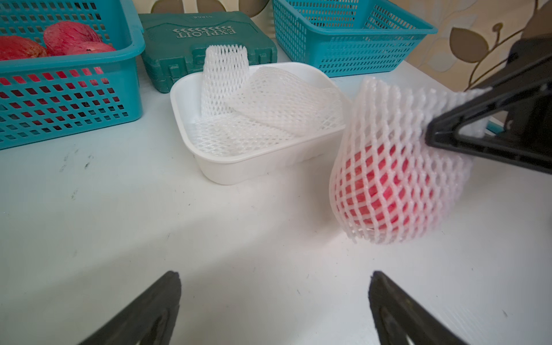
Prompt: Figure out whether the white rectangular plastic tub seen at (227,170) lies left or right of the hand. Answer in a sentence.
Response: It's left for the white rectangular plastic tub.

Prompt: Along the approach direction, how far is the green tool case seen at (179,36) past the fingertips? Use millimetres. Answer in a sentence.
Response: I'd say 357 mm.

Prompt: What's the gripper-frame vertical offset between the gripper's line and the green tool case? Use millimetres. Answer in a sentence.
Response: Offset is 135 mm up.

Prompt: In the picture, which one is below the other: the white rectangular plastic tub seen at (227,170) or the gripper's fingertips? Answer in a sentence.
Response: In the picture, the gripper's fingertips are below the white rectangular plastic tub seen at (227,170).

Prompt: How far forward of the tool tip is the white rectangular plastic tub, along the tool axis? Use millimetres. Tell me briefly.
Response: Estimated 141 mm.

